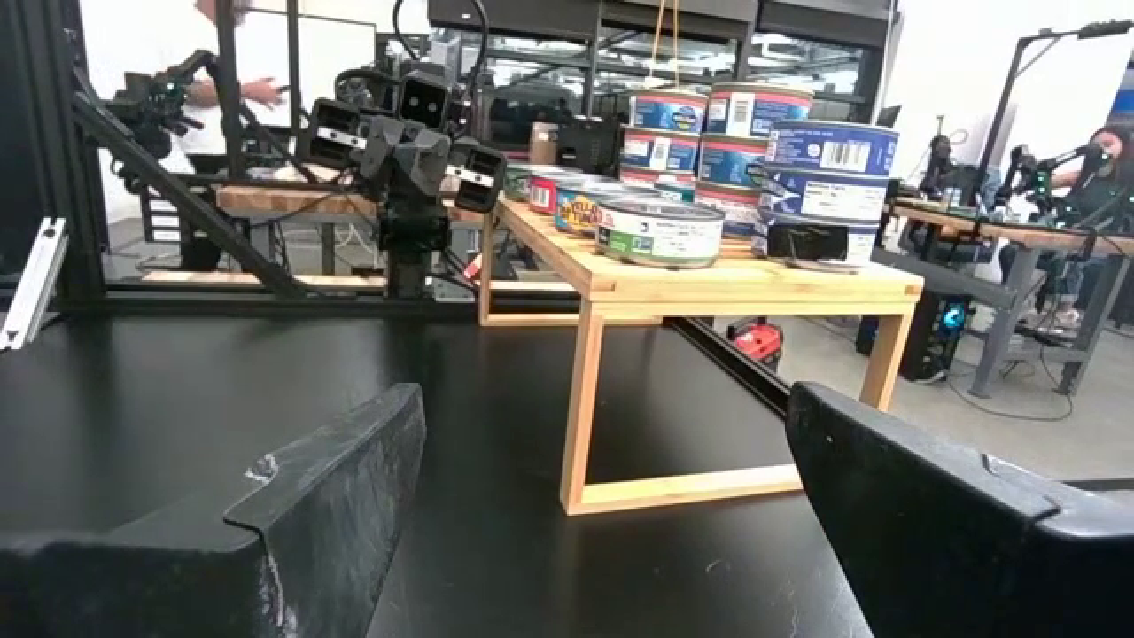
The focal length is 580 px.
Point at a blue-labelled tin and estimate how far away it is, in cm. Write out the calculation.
Pixel: (812, 144)
Edge pixels: (830, 171), (834, 122)
Span in the image = sqrt((834 - 830)^2 + (171 - 122)^2) = 49 px
True span: about 3.2 cm
Distance = focal length * true span / span in the image = 580 * 3.2 / 49 = 37.9 cm
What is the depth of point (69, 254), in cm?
62.4
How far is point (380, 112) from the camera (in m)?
0.55
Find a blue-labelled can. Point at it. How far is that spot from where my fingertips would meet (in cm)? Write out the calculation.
Where the fingertips would meet: at (620, 413), depth: about 10.9 cm
Blue-labelled can: at (750, 105), depth: about 47.7 cm
Forward = object depth - fingertip depth = 47.7 - 10.9 = 36.8 cm
Right of the fingertips: about 14.4 cm
Down from the fingertips: about -19.2 cm
Distance = sqrt(forward^2 + right^2 + down^2) = sqrt(36.8^2 + 14.4^2 + (-19.2)^2) = 43.9 cm
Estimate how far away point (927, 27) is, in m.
4.38
